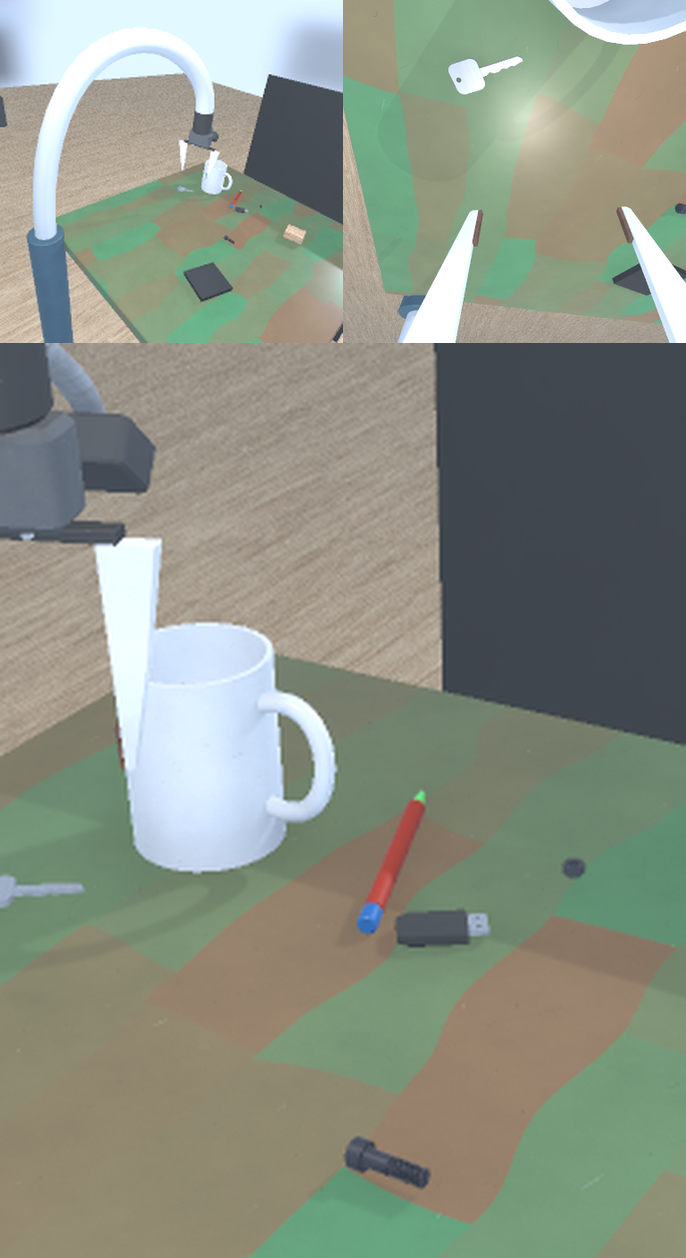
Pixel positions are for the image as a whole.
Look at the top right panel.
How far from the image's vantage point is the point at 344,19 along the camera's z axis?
167mm

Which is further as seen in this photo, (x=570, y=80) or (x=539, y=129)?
(x=539, y=129)

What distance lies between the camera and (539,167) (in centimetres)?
24.2

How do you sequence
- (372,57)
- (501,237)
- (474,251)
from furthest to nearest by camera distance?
(474,251) > (501,237) > (372,57)

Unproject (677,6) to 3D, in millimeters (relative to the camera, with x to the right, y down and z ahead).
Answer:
(62, -62, 84)

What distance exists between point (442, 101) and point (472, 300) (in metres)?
0.409

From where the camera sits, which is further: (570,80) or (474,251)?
(474,251)

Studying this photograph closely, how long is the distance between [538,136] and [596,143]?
57 mm

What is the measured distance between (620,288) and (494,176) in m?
0.343

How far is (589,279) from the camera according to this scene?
396 millimetres

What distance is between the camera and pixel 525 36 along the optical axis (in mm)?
166

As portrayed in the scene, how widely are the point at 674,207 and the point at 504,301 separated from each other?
35.8cm

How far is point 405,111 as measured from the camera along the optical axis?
20.9 cm

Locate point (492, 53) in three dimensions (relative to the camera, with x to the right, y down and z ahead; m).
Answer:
(-0.017, -0.089, 0.174)

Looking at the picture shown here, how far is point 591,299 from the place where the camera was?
1.466 feet

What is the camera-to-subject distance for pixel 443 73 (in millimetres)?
186

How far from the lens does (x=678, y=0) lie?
0.282ft

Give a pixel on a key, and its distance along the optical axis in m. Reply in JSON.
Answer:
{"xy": [476, 72], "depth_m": 0.181}
